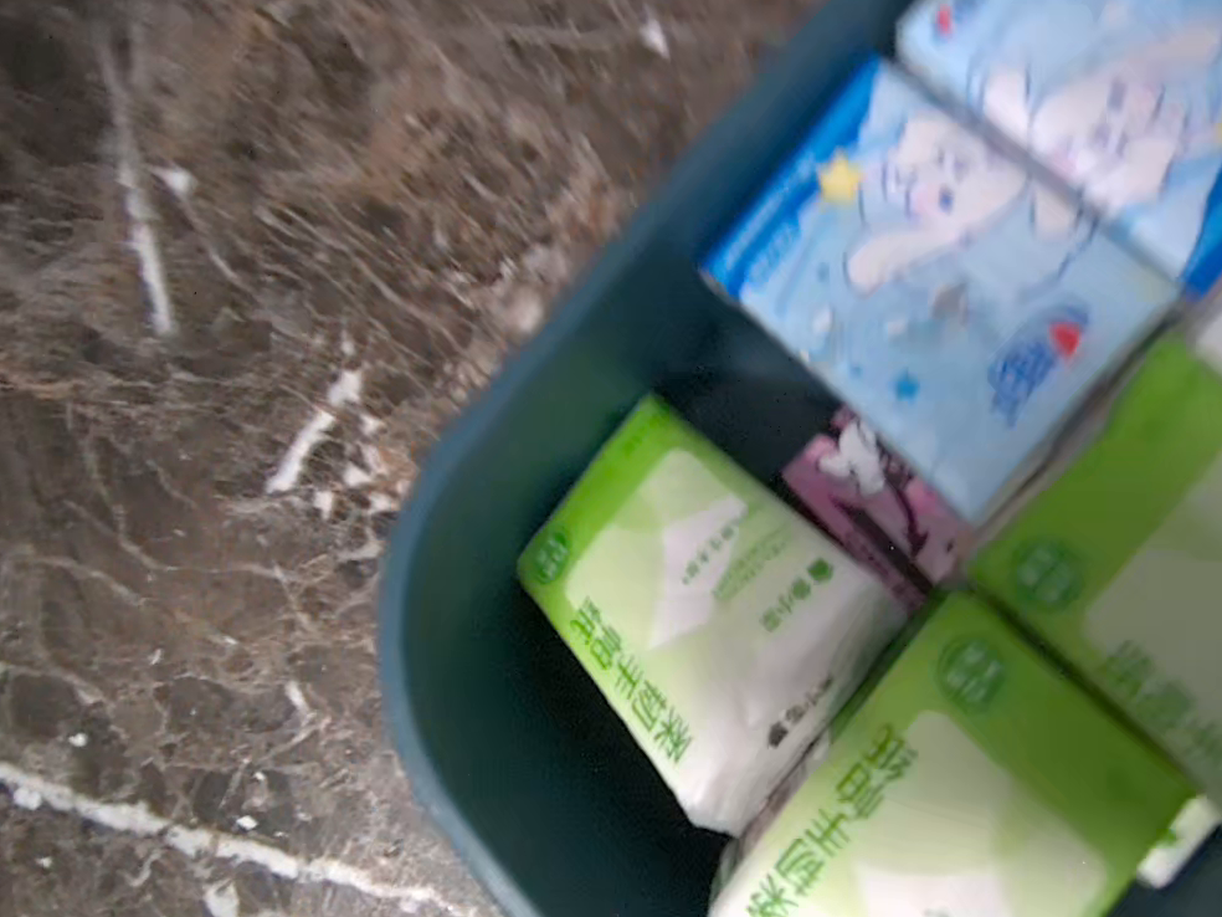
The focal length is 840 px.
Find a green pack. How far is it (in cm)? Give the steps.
Position in the image: (728, 629)
Edges: (615, 706), (783, 503)
Span in pixels = sqrt((783 - 615)^2 + (706 - 503)^2) = 264 px
Real span ≈ 4.9 cm
Depth = focal length * real span / span in pixels = 840 * 4.9 / 264 = 15.6 cm
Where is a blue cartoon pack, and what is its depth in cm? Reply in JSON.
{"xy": [1125, 18], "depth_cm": 15.0}
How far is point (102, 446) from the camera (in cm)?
23.5
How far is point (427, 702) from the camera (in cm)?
15.4
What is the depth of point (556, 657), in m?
0.204
